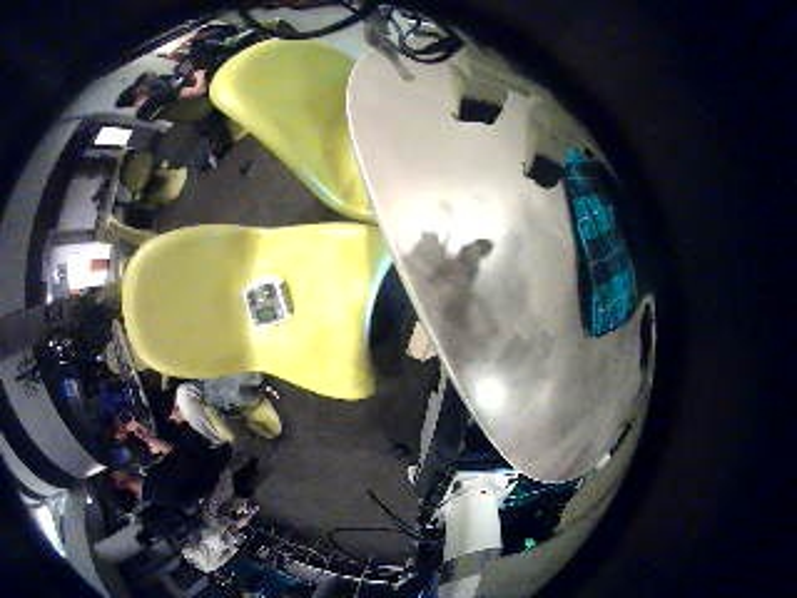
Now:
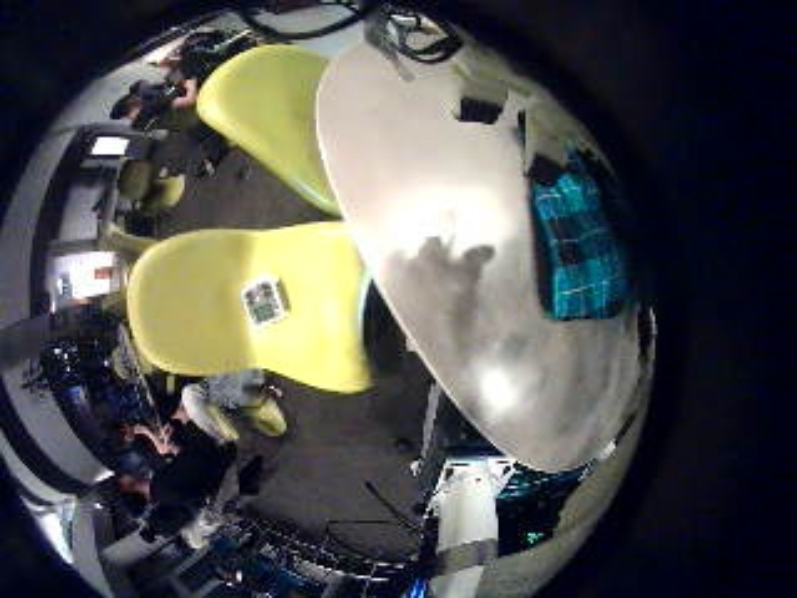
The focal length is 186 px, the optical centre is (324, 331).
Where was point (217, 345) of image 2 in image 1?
[216, 345]
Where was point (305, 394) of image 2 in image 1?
[302, 397]
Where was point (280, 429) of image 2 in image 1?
[275, 431]
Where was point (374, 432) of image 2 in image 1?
[372, 436]
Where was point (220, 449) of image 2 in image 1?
[215, 451]
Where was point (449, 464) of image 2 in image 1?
[459, 477]
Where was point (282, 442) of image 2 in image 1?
[277, 444]
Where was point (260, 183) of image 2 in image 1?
[262, 179]
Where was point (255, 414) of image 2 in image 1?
[250, 415]
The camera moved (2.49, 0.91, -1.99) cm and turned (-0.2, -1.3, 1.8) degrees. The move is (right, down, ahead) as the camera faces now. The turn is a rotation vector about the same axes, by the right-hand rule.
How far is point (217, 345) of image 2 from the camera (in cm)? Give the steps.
Match in image 1: (216, 345)
Lens distortion: too large to triangulate
Depth ≈ 58.1 cm
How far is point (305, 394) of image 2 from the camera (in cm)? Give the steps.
Match in image 1: (302, 397)
Lens distortion: small
With the camera's turn undone = (302, 397) rotated by (0.2, 1.3, -1.8) degrees = (308, 397)
Shift in x = 308 - 305 = 3 px, too small to triangulate
Depth ≈ 124.1 cm
